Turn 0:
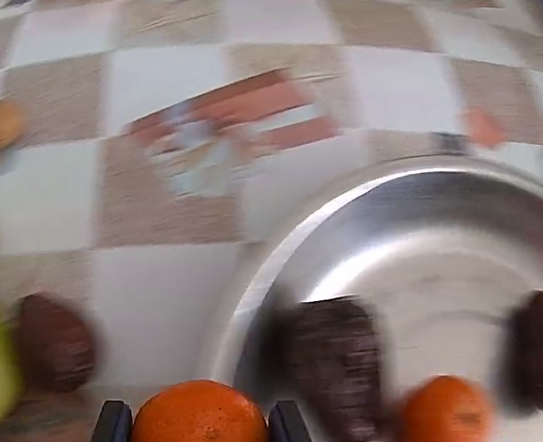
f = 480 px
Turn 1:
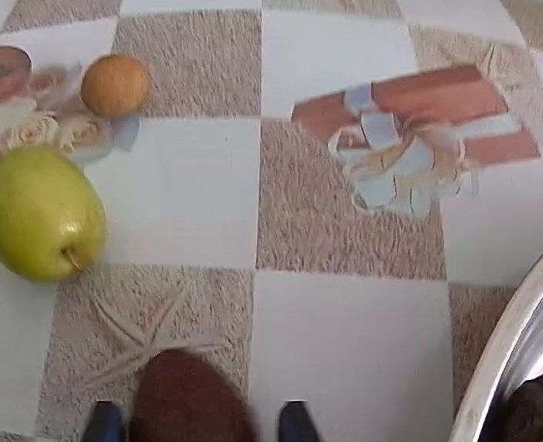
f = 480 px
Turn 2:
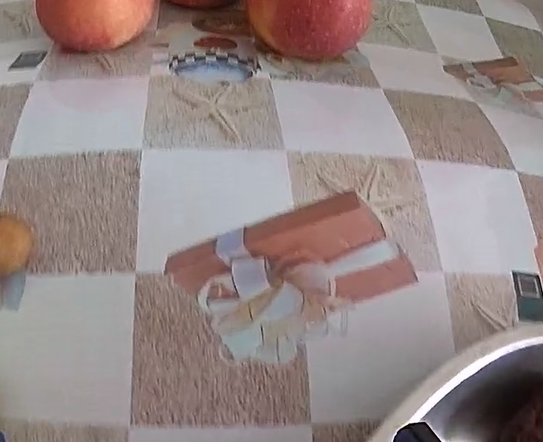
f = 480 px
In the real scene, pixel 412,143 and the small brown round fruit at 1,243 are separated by 196 mm, point to point.
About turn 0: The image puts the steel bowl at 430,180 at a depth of 196 mm.
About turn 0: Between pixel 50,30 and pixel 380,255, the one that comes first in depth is pixel 380,255.
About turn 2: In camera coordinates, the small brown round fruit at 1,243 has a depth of 159 mm.
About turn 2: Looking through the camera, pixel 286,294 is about 183 mm away.
